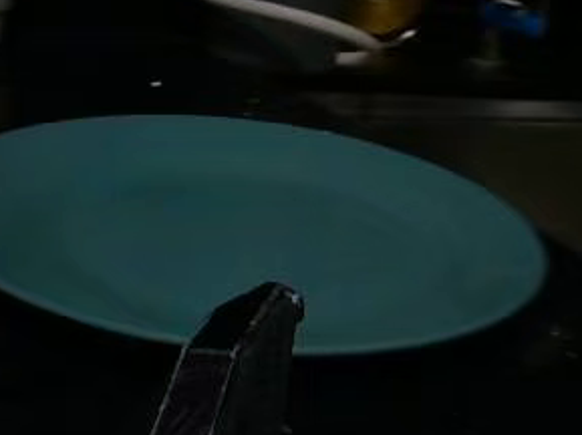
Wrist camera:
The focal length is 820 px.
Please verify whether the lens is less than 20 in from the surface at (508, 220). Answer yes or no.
Yes.
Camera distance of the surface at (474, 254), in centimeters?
Depth: 31.8 cm.
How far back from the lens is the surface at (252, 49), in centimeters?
63.1 cm or so.
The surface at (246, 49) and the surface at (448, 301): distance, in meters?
Roughly 0.395 m in a straight line.
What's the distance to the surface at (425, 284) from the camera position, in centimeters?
The depth is 29.9 cm.
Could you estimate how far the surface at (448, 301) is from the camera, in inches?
11.1 in from the camera.
